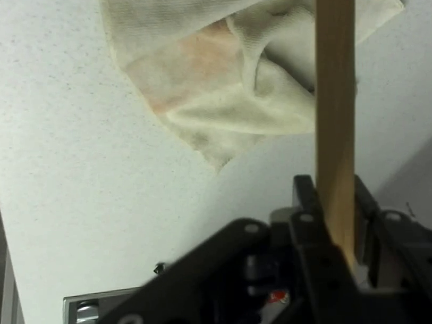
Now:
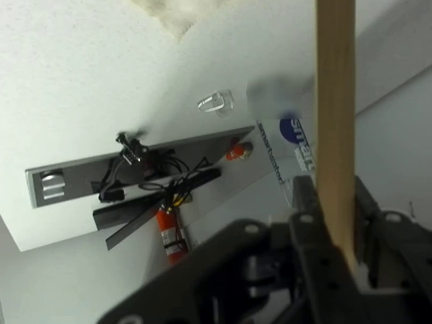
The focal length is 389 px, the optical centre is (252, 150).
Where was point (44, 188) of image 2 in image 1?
[78, 320]
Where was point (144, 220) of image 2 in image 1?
out of view
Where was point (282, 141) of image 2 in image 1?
hidden
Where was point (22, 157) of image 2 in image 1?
[63, 283]
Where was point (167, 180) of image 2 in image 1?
hidden
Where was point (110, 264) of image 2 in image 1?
out of view
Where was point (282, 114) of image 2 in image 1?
hidden
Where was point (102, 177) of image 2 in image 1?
hidden
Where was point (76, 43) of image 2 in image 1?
[128, 172]
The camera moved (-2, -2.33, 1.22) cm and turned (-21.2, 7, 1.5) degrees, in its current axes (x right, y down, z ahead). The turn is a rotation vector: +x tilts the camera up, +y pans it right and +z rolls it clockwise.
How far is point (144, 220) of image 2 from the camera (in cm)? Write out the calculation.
In image 1: out of view, so can't triangulate
Depth ≈ 143.7 cm
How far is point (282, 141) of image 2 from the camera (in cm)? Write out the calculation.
In image 1: hidden, so can't triangulate
Depth ≈ 73.1 cm
